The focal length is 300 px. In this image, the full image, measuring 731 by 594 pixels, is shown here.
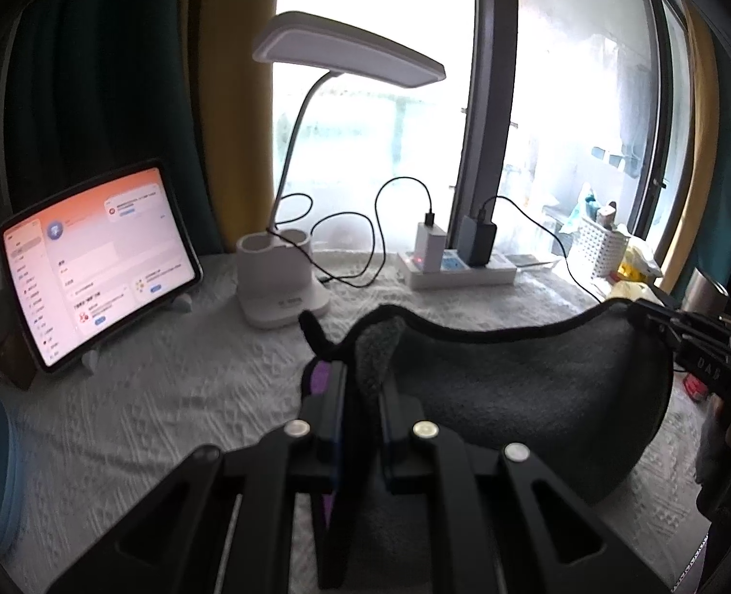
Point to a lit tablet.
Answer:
(95, 262)

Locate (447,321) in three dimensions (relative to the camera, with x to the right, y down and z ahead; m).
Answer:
(0.098, 0.029, 0.345)

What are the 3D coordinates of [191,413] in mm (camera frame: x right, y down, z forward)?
(-145, 97, 203)

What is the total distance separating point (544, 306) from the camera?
0.388 meters

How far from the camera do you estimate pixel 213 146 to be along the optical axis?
30.3 cm

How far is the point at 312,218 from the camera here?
20.36 inches

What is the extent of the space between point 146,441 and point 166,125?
34.5cm

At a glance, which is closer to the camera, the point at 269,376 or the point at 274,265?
the point at 269,376

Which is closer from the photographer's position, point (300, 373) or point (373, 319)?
point (373, 319)

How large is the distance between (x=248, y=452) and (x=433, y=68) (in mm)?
259

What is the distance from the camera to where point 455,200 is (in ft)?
1.940

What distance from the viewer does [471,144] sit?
50.7cm

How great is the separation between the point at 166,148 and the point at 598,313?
19.36 inches

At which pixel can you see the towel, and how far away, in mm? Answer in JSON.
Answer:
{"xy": [520, 388], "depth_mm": 133}

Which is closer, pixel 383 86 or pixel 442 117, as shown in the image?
pixel 383 86

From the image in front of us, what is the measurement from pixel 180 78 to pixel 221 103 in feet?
0.218

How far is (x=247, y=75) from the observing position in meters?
0.256

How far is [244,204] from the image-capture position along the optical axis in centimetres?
36.8

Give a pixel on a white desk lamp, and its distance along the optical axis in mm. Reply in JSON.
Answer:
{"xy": [283, 286], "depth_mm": 338}

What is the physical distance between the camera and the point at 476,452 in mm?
68
